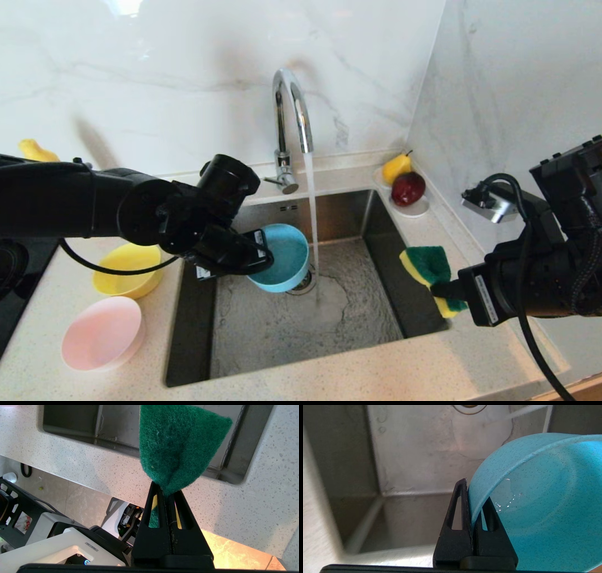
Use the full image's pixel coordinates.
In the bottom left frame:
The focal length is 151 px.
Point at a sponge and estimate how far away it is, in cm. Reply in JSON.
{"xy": [177, 444], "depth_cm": 9.9}
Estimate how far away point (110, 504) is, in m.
1.165
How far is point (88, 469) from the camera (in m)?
0.367
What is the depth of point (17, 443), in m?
0.429
